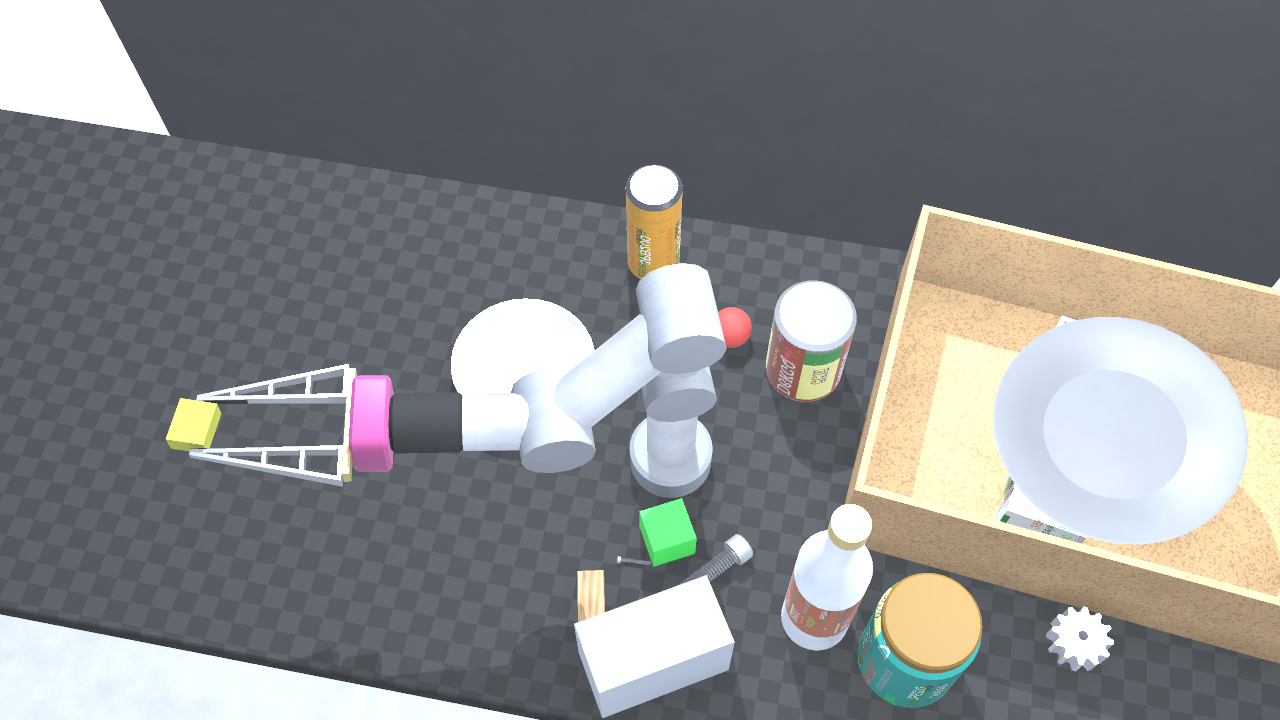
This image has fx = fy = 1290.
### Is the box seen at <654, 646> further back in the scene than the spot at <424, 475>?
No.

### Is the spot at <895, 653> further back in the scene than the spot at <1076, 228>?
No.

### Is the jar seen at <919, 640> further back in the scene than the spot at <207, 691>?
No.

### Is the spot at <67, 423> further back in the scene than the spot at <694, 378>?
Yes.

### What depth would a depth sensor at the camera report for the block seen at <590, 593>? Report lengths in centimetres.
It's roughly 113.1 centimeters from the lens.

